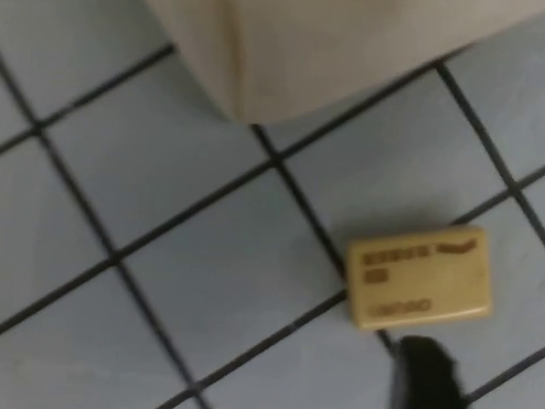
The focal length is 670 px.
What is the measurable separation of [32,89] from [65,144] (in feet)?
0.056

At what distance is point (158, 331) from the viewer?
176 mm

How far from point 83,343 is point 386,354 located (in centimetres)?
8.0

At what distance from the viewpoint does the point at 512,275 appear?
0.183 meters

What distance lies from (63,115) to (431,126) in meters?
0.098

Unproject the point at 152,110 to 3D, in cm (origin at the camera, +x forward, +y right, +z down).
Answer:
(17.9, -3.2, -2.5)

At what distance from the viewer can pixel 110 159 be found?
0.177 m

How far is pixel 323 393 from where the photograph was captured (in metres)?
0.176

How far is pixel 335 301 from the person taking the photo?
17.8 cm

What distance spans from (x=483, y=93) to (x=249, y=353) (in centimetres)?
9.4

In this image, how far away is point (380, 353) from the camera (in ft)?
0.583

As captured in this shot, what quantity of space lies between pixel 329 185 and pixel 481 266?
44 mm

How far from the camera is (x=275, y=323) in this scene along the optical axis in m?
0.177

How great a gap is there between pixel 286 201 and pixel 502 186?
0.059 metres

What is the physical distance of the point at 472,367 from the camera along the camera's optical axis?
0.594ft

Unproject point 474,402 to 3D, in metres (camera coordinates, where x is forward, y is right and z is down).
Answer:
(0.181, 0.054, 0.053)

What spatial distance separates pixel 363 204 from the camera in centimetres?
18.0

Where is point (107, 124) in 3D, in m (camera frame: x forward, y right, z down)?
(0.178, -0.044, -0.021)
